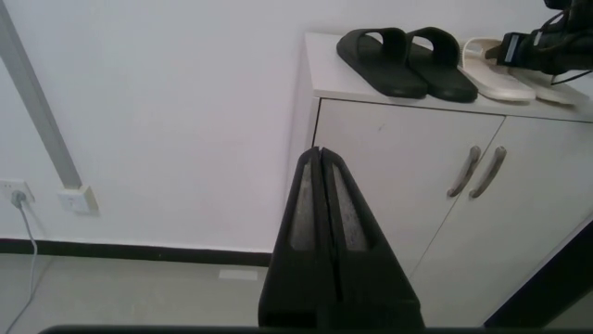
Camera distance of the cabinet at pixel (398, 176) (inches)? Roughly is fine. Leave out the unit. 18
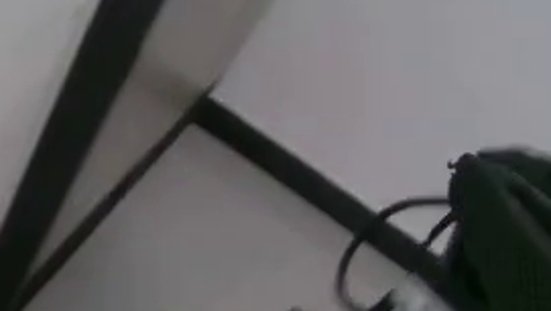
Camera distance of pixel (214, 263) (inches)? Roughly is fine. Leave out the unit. 45
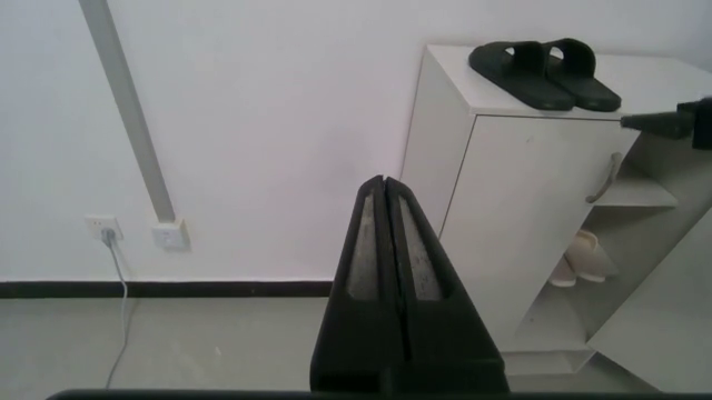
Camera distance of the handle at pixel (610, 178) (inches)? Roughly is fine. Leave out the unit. 22
